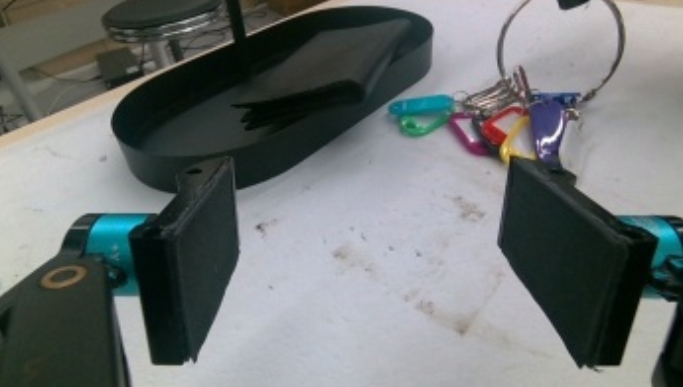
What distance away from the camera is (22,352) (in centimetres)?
5.3

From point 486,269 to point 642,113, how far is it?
7.56 inches

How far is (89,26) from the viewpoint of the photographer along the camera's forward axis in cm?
164.9

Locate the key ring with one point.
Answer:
(561, 50)

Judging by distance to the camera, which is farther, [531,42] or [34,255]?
[531,42]

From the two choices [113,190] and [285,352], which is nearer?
[285,352]

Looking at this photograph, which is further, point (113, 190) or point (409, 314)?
point (113, 190)

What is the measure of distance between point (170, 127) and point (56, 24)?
1.618 metres

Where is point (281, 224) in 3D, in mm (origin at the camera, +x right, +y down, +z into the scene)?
(-34, 17, 245)

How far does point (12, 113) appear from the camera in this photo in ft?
5.630

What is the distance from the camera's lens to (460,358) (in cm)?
17.5

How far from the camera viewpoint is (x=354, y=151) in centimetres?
29.6

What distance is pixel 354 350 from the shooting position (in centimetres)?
18.2

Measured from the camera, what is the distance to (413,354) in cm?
17.8

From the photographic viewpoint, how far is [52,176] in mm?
305

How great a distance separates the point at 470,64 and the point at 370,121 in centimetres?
13.1

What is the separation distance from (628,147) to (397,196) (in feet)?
0.503

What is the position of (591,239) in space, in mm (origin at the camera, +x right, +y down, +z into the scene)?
(45, 8, 78)
